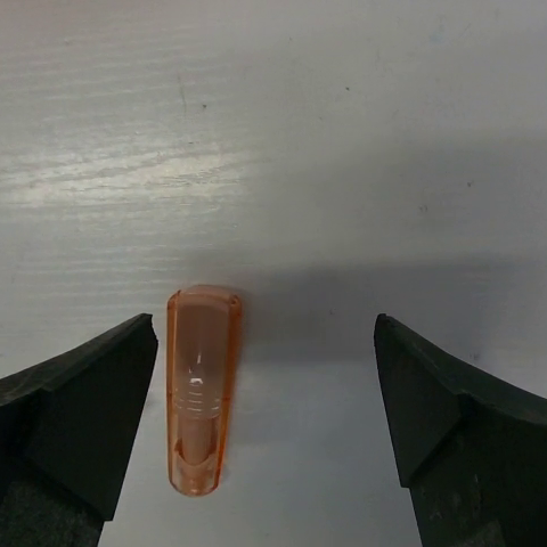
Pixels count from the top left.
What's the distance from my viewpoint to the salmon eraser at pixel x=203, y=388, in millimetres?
Around 166mm.

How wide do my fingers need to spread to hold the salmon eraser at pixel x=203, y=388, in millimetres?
I'd put it at 25mm.

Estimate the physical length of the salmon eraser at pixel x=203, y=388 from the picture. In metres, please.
It comes to about 0.086m.

